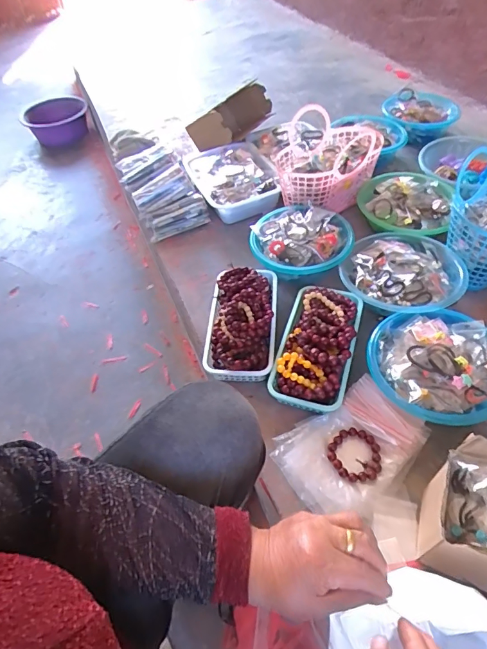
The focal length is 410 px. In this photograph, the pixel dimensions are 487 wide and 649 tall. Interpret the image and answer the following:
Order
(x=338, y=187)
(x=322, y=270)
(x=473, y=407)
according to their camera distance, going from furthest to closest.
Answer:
(x=338, y=187) > (x=322, y=270) > (x=473, y=407)

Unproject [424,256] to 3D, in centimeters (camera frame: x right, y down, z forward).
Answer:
(37.7, -14.1, 85.8)

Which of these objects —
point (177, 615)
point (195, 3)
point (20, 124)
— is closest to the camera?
point (177, 615)

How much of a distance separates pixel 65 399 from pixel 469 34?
5.096 ft

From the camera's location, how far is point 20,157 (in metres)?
2.016

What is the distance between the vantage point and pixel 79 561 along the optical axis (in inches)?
13.07

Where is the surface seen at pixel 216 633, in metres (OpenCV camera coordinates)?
(-0.045, 0.520, 0.693)

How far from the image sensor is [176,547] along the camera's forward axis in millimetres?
348

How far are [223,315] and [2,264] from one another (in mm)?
1026

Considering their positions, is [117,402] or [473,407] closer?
[473,407]

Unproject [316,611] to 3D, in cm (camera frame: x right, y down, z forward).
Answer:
(5.8, 22.7, 32.6)

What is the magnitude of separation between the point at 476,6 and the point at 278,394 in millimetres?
1362

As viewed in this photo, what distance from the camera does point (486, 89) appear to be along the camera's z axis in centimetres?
132.4

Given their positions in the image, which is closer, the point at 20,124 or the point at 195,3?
the point at 20,124

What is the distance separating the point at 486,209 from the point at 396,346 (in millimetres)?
355

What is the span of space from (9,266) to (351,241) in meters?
1.147

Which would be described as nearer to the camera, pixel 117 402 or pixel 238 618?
pixel 238 618

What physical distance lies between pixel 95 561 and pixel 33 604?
0.090 m

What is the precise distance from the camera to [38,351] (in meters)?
1.092

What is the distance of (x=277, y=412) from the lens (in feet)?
2.395

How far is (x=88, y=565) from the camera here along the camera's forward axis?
33.4 centimetres

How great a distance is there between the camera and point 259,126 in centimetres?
124.5

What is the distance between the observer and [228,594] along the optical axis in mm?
342
